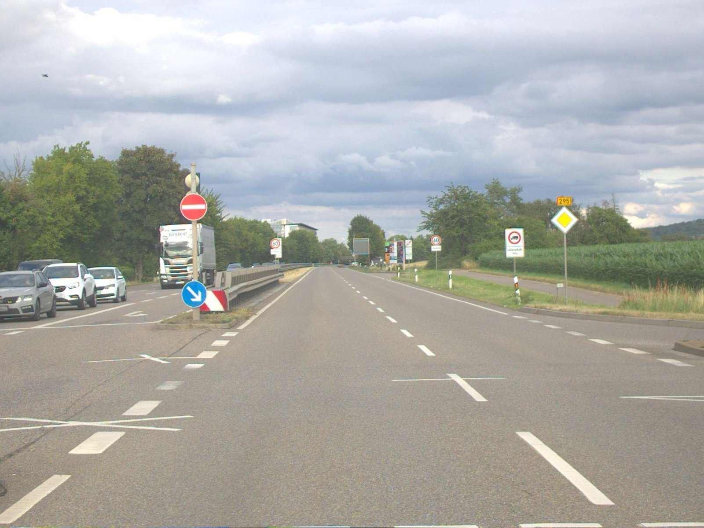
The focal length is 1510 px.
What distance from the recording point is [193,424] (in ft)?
46.0

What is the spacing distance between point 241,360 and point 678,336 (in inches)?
460

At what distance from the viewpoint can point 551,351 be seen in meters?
25.1

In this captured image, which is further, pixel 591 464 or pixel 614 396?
pixel 614 396

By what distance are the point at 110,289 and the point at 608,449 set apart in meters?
48.4

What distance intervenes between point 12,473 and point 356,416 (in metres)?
4.96

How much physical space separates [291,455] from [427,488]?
1973mm

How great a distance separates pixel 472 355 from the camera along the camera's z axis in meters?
24.2

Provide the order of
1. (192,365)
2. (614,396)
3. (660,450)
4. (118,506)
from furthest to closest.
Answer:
(192,365)
(614,396)
(660,450)
(118,506)

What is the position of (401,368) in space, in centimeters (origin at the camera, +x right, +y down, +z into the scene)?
(70, 147, 2130)

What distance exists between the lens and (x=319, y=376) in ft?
64.8

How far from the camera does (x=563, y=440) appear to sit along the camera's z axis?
12944 millimetres

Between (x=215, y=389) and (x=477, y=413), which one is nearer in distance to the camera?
(x=477, y=413)

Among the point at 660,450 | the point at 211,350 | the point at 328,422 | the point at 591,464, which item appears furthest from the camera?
the point at 211,350

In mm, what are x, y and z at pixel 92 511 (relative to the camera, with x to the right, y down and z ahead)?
(-1569, 1489, 9109)

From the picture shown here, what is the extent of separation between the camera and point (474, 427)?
1366 centimetres

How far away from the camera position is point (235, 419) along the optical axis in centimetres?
1449

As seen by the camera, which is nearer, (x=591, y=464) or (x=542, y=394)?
(x=591, y=464)

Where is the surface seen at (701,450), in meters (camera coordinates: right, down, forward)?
(2.82, 1.50, 12.24)

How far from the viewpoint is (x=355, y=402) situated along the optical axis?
16.1 meters

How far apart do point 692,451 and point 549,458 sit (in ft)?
4.54

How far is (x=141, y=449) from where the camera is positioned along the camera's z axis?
40.6ft

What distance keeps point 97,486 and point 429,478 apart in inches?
90.9
